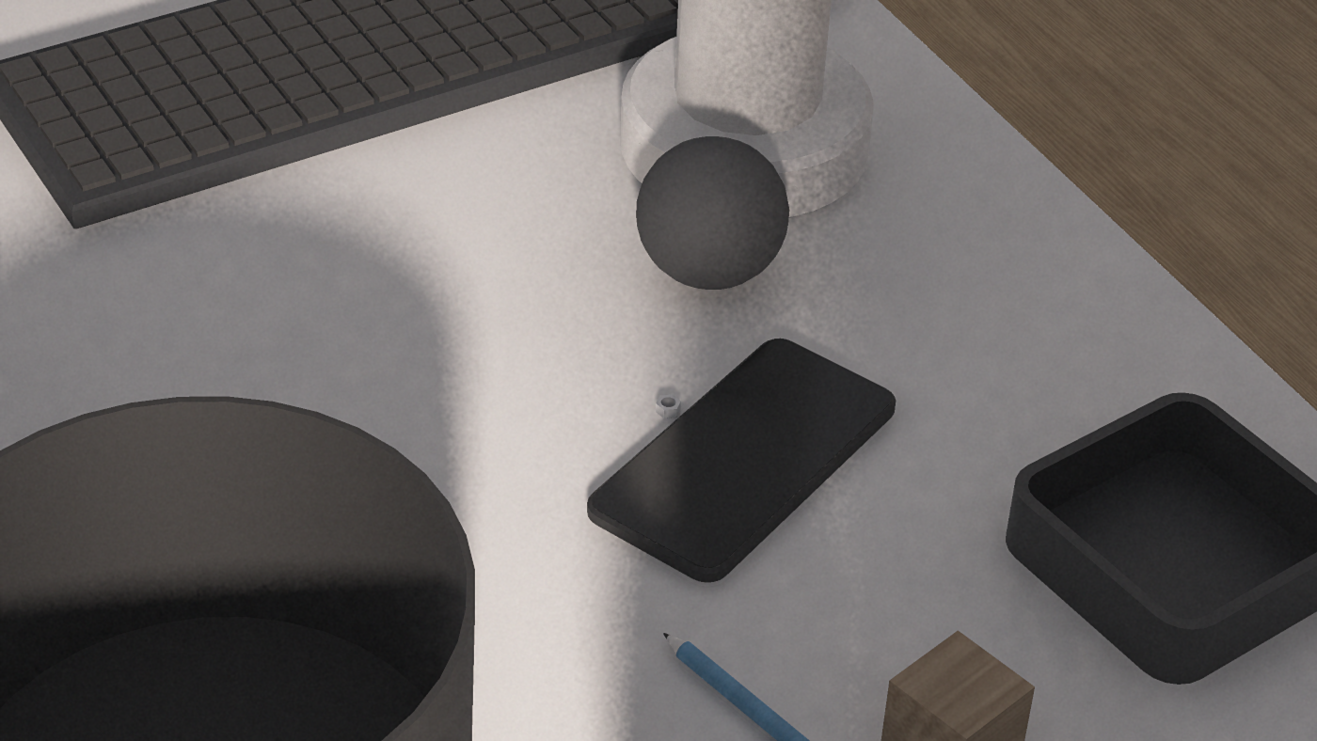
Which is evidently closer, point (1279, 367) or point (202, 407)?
point (202, 407)

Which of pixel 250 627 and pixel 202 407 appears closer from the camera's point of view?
pixel 202 407

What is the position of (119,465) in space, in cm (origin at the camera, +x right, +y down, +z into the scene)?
(-19.9, 3.5, 98.3)

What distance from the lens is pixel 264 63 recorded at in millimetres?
1306

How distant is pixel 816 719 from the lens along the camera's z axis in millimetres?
1019

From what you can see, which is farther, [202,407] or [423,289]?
[423,289]

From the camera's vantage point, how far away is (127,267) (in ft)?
3.970

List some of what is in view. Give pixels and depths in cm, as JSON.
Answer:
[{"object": "phone", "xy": [740, 459], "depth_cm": 111.6}, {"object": "nut", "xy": [668, 402], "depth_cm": 115.0}]

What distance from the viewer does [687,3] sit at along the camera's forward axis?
1.221m

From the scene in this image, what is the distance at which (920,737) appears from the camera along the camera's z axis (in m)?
0.986

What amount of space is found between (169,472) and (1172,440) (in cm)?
42.6

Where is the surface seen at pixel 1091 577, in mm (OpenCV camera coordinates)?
(171, 82, 1050)

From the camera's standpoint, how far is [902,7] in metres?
2.787

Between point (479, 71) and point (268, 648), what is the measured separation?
38.5cm

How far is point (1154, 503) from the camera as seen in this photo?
3.649 ft

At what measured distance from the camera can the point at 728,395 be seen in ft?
3.760

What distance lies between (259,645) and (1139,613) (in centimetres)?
34.3

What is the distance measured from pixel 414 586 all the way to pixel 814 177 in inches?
13.67
